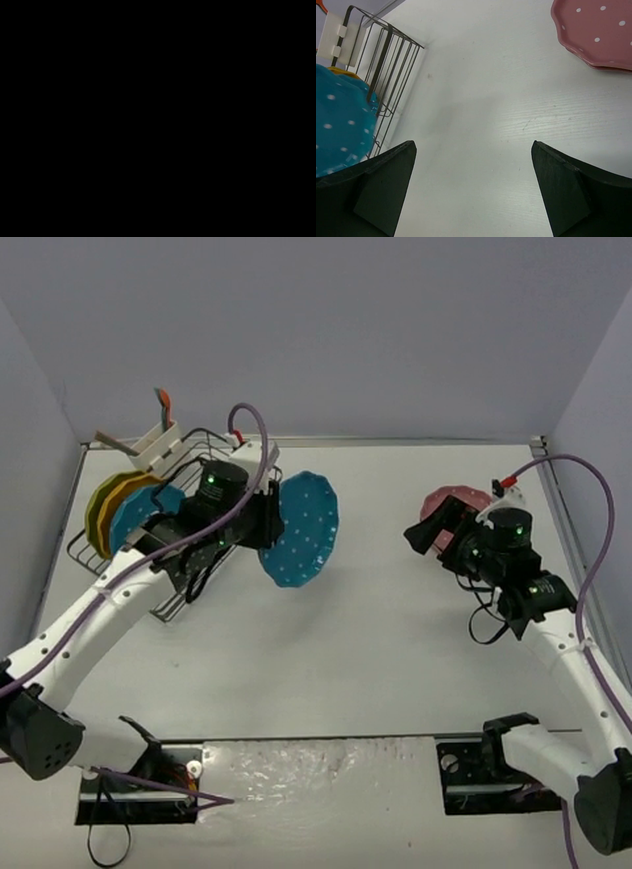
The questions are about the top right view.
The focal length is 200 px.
Question: Is the pink plates at (597,32) less than 100 millimetres from where the fingers end?
Answer: Nope.

